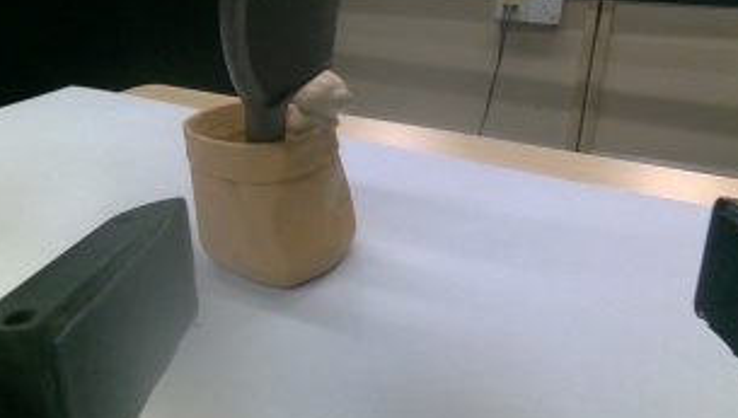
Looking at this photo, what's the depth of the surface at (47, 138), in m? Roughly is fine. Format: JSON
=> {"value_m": 0.47}
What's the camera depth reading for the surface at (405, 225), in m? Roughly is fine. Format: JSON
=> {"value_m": 0.32}
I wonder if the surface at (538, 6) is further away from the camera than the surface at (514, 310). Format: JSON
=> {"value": true}
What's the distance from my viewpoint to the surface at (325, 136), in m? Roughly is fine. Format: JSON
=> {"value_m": 0.26}
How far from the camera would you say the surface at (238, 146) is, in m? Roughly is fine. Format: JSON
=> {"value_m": 0.24}
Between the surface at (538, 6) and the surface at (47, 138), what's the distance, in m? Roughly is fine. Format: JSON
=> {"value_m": 1.20}
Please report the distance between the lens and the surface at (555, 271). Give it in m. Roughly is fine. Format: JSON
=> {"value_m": 0.27}
